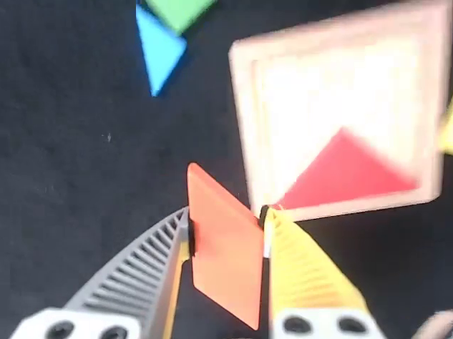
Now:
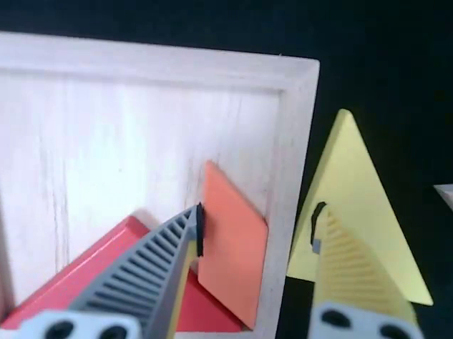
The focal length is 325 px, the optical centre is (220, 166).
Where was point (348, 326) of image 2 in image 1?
on the gripper
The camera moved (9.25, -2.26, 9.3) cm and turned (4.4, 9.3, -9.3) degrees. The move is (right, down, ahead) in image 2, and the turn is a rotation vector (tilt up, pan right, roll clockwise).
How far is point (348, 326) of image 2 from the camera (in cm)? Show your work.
Match in image 1: it moves with the camera, so can't triangulate
Estimated depth ≈ 7.2 cm
